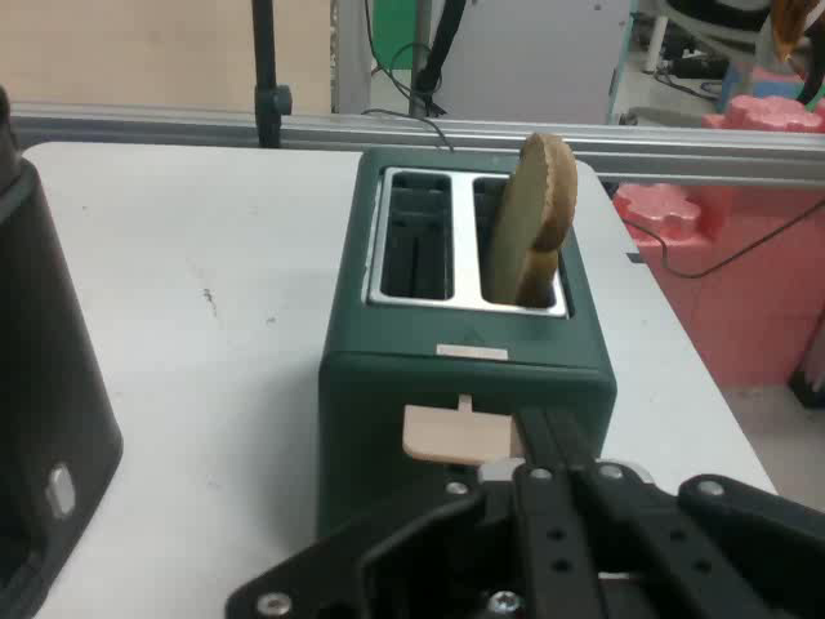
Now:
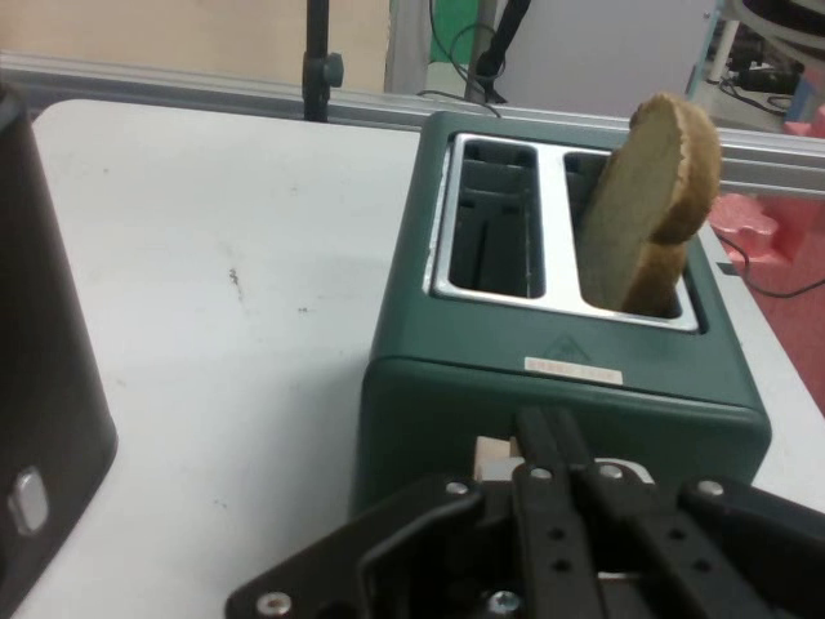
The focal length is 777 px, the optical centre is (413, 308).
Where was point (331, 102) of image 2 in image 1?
[284, 126]
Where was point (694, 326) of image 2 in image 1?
[564, 312]
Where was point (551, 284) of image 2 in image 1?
[459, 287]
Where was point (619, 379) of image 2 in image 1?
[505, 356]
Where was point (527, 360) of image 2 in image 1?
[439, 347]
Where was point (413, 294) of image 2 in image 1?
[353, 303]
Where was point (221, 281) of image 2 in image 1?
[196, 300]
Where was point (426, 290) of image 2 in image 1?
[363, 299]
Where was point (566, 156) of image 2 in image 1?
[475, 181]
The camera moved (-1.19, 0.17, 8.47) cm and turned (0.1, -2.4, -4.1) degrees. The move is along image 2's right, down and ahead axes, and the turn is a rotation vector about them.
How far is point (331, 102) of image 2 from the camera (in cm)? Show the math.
Match in image 1: (284, 126)
Lens distortion: small
With the camera's turn undone = (284, 126) rotated by (-0.1, 2.4, 4.1) degrees = (330, 121)
Disparity in y = 121 − 102 = 19 px
Pixels from centre = 121 − 308 = -187 px
Depth = (focal length × move down − pixels from centre × move ahead) ÷ disparity = (777 × 0.17 − (-187) × 8.47) ÷ 19 = (132.09 − (-1583.89)) ÷ 19 = 1715.98 ÷ 19 = 90.3 cm
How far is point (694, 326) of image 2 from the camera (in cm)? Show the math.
Match in image 1: (564, 312)
Lens distortion: small
With the camera's turn undone = (564, 312) rotated by (-0.1, 2.4, 4.1) degrees = (597, 325)
Disparity in x = 597 − 694 = -97 px
Pixels from centre = 597 − 413 = 184 px
Depth = (focal length × move right − pixels from centre × move ahead) ÷ disparity = (777 × (-1.19) − 184 × 8.47) ÷ (-97) = (-924.63 − 1558.48) ÷ (-97) = -2483.11 ÷ (-97) = 25.6 cm
